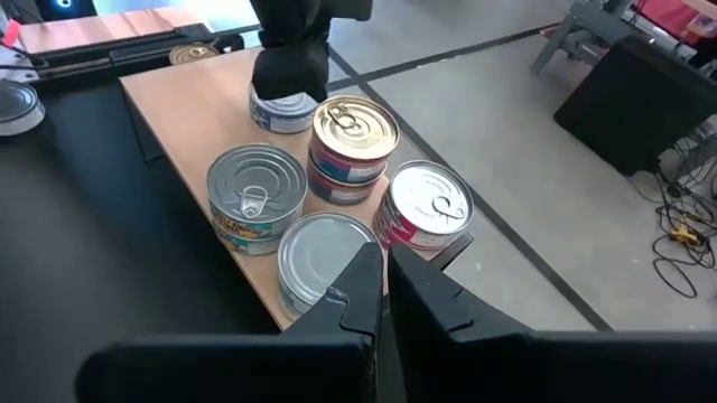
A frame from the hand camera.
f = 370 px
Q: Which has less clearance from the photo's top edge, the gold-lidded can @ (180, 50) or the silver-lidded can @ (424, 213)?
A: the gold-lidded can
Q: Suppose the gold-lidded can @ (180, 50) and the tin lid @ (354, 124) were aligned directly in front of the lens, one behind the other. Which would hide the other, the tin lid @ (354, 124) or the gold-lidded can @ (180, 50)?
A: the tin lid
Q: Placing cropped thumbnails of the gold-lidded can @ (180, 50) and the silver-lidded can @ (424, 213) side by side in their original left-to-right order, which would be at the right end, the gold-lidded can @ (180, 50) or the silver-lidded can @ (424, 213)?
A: the silver-lidded can
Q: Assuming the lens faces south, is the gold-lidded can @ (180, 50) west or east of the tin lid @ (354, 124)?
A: east
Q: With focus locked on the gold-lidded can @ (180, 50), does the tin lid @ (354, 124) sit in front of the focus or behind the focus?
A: in front of the focus
